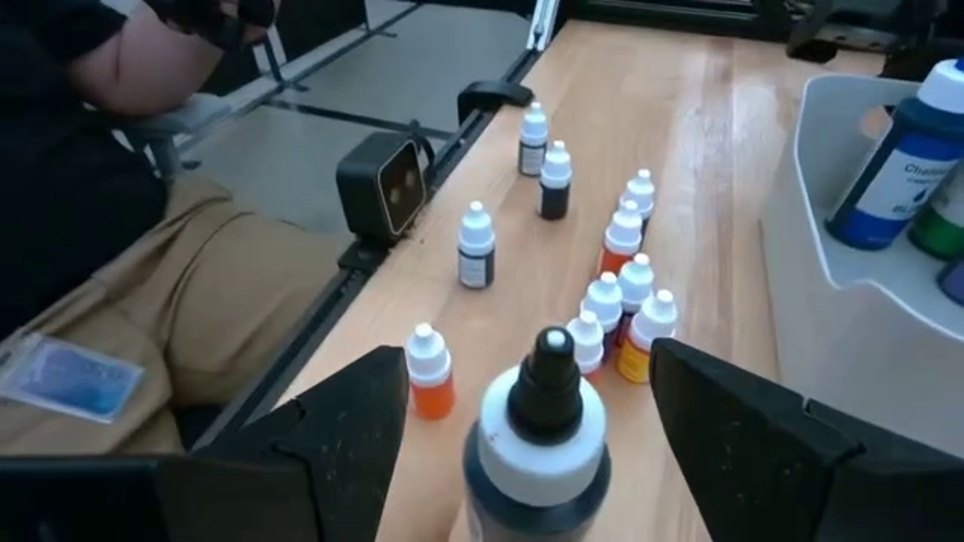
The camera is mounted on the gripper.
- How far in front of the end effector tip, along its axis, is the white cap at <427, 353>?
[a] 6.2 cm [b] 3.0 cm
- [a] 6.2 cm
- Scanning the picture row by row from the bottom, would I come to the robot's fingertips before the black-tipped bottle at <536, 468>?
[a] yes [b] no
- [b] no
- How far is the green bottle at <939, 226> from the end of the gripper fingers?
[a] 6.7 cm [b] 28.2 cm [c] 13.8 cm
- [b] 28.2 cm
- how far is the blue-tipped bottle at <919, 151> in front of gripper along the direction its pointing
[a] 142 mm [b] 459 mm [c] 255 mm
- [a] 142 mm
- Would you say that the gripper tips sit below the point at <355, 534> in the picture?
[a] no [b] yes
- [a] no
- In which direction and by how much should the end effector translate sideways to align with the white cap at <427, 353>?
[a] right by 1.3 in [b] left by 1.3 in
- [b] left by 1.3 in
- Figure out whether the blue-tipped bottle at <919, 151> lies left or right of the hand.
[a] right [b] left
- [a] right
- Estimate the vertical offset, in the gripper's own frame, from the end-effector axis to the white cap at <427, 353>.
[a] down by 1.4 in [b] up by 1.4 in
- [a] down by 1.4 in
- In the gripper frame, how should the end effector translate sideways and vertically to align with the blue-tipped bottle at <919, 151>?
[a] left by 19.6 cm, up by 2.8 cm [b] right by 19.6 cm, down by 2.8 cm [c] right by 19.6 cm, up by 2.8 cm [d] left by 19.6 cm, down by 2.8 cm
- [c] right by 19.6 cm, up by 2.8 cm
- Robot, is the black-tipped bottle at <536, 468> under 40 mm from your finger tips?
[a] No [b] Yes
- [b] Yes
